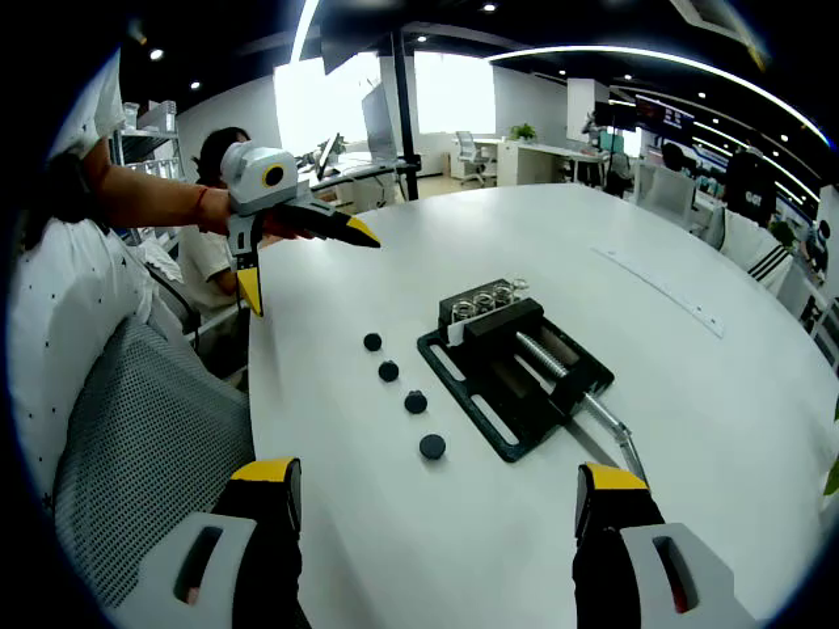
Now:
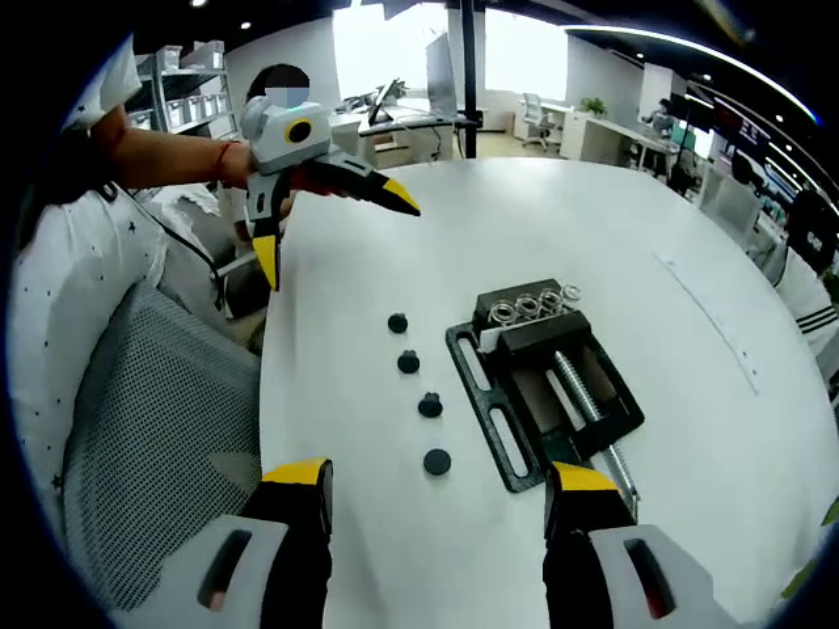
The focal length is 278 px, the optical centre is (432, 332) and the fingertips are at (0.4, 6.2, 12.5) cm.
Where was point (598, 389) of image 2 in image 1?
[563, 356]
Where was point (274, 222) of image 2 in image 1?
[254, 257]
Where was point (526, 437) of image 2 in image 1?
[508, 409]
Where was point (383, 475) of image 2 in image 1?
[383, 469]
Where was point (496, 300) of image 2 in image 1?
[456, 301]
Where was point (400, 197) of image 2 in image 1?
[362, 232]
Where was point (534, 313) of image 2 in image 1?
[490, 305]
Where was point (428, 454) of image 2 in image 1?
[423, 441]
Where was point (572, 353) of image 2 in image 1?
[531, 332]
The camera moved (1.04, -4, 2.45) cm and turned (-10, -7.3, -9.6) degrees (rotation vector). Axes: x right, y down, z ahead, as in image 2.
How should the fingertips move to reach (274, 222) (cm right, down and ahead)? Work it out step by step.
Match in image 1: (254, 257)
Lens distortion: large, but it has little effect on this depth
Without the rotation = (254, 257) rotated by (10, 7.3, 9.6) degrees = (308, 183)
Parallax in y = 183 - 222 = -39 px
Pixels from centre = 183 - 332 = -149 px
Depth = (focal length * move down - pixels from centre * move ahead) / parallax = (278 * (-4) - (-149) * 2.45) / (-39) = (-1112 - (-365.05)) / (-39) = -746.95 / (-39) = 19.2 cm
Right of the camera: about -13.2 cm
Down from the camera: about -9.1 cm
Offset = (right, down, depth) - fingertips = (-13.2, -9.1, 19.2) - (0.4, 6.2, 12.5) = (-13.6, -15.3, 6.7) cm
If I closed now, would that point be between the fingertips? no
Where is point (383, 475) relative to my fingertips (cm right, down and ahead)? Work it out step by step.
Match in image 1: (383, 469)
Lens distortion: large, but it has little effect on this depth
Without the rotation = (383, 469) rotated by (10, 7.3, 9.6) degrees = (404, 405)
Parallax in y = 405 - 475 = -70 px
Pixels from centre = 405 - 332 = 73 px
Depth = (focal length * move down - pixels from centre * move ahead) / parallax = (278 * (-4) - 73 * 2.45) / (-70) = (-1112 - 178.85) / (-70) = -1290.85 / (-70) = 18.4 cm
Right of the camera: about -3.6 cm
Down from the camera: about 10.6 cm
Offset = (right, down, depth) - fingertips = (-3.6, 10.6, 18.4) - (0.4, 6.2, 12.5) = (-4.0, 4.4, 5.9) cm
If I closed now, would that point be between the fingertips? no
